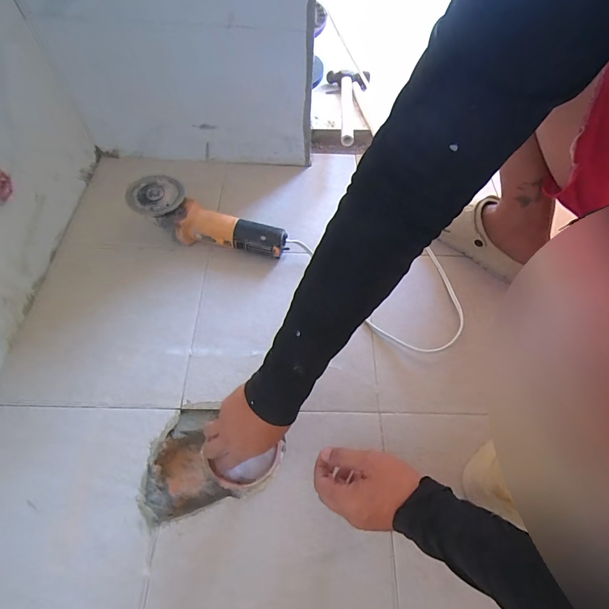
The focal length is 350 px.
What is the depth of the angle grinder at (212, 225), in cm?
64.8
